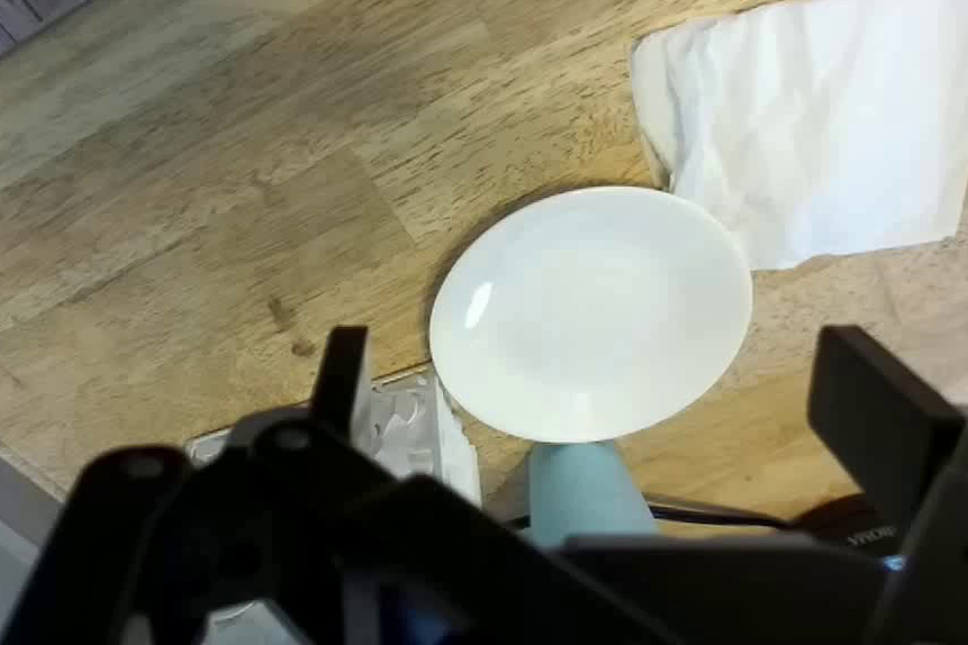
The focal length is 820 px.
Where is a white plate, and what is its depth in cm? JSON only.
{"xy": [596, 294], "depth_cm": 43.7}
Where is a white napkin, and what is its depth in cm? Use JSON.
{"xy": [811, 96], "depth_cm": 37.7}
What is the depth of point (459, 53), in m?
0.365
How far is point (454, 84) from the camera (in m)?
0.373
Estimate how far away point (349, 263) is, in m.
0.424
